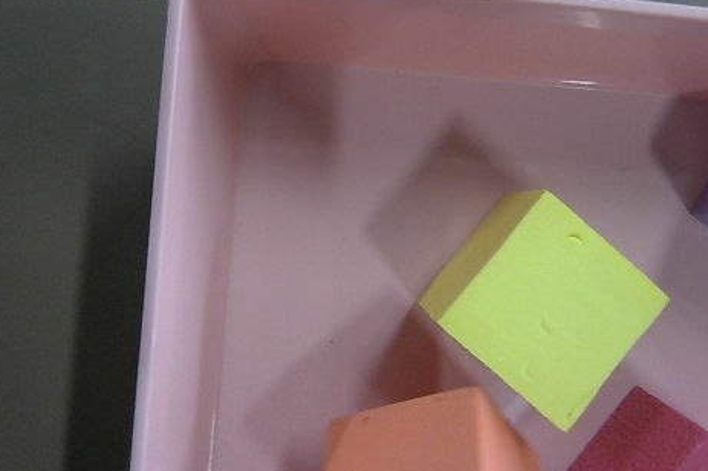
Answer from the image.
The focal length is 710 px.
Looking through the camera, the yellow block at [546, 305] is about 25.6 cm away.
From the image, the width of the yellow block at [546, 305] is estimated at 7.4 cm.
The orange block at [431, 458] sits 22.8 cm from the camera.
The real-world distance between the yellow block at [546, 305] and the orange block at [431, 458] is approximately 6.7 cm.
